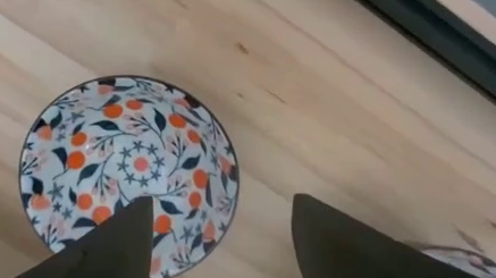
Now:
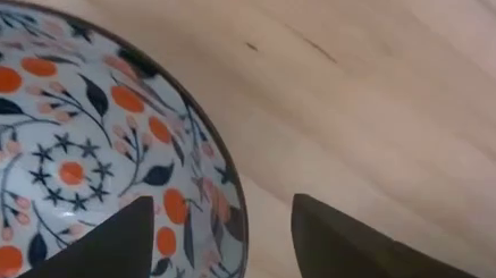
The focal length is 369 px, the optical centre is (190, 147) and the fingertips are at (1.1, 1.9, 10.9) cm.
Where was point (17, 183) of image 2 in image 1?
[110, 170]
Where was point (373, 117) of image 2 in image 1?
[310, 133]
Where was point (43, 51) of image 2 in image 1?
[141, 97]
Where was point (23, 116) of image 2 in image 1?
[118, 131]
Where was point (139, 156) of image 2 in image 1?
[180, 152]
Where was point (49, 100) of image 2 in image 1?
[133, 122]
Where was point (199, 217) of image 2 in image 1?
[216, 180]
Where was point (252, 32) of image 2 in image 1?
[239, 88]
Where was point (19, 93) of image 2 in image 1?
[119, 118]
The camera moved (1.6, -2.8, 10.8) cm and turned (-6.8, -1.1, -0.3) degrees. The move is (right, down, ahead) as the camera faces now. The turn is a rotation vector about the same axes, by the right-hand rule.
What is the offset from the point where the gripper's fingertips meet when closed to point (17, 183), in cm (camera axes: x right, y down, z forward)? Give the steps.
Match in image 1: (110, 170)
Lens distortion: small
Without the rotation = (110, 170) rotated by (6.8, 1.1, 0.3) degrees = (117, 126)
Disparity in x = 117 − 17 = 100 px
Pixels from centre = 117 − 190 = -73 px
Depth = (focal length × move right − pixels from centre × move ahead) ÷ disparity = (369 × 1.6 − (-73) × 10.8) ÷ 100 = (590.4 − (-788.4)) ÷ 100 = 1378.8 ÷ 100 = 13.8 cm
Right of the camera = (x − centre x) × depth ÷ focal length = (17 − 190) × 13.8 ÷ 369 = -6.5 cm
Down from the camera = (y − centre y) × depth ÷ focal length = (183 − 147) × 13.8 ÷ 369 = 1.3 cm
Offset = (right, down, depth) − fingertips = (-6.5, 1.3, 13.8) − (1.1, 1.9, 10.9) = (-7.6, -0.6, 2.9) cm
Would closing now pinch that exact spot? no
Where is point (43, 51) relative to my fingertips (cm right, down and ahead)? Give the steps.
Match in image 1: (141, 97)
Lens distortion: small
Without the rotation = (141, 97) rotated by (6.8, 1.1, 0.3) degrees = (148, 51)
Disparity in x = 148 − 43 = 105 px
Pixels from centre = 148 − 190 = -42 px
Depth = (focal length × move right − pixels from centre × move ahead) ÷ disparity = (369 × 1.6 − (-42) × 10.8) ÷ 105 = (590.4 − (-453.6)) ÷ 105 = 1044 ÷ 105 = 9.9 cm
Right of the camera = (x − centre x) × depth ÷ focal length = (43 − 190) × 9.9 ÷ 369 = -3.9 cm
Down from the camera = (y − centre y) × depth ÷ focal length = (51 − 147) × 9.9 ÷ 369 = -2.6 cm
Offset = (right, down, depth) − fingertips = (-3.9, -2.6, 9.9) − (1.1, 1.9, 10.9) = (-5.0, -4.5, -1.0) cm
Would closing now pinch that exact spot? no
